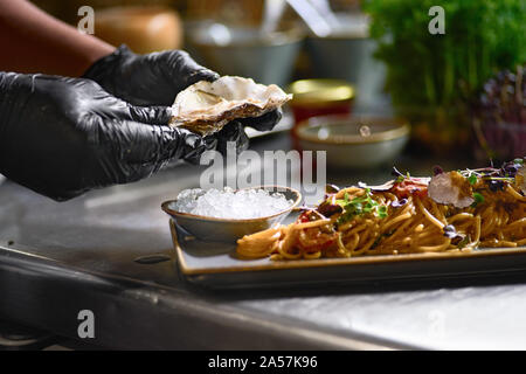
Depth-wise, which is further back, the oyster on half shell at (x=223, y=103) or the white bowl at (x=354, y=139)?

The white bowl is the more distant one.

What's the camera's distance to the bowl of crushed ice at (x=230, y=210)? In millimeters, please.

That's 752 millimetres.

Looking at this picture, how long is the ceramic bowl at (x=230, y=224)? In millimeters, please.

Best guess, 93 millimetres.

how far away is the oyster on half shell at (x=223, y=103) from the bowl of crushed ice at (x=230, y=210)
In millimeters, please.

Somewhere around 105 millimetres.

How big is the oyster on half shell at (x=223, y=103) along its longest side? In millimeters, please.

Maybe 100 millimetres.

